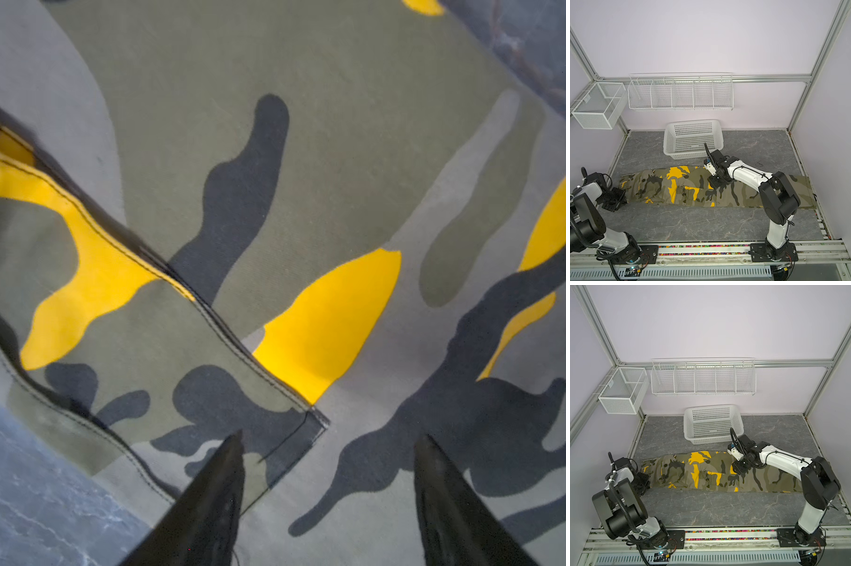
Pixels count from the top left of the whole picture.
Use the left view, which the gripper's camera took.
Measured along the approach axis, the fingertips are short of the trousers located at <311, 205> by 63 millimeters.
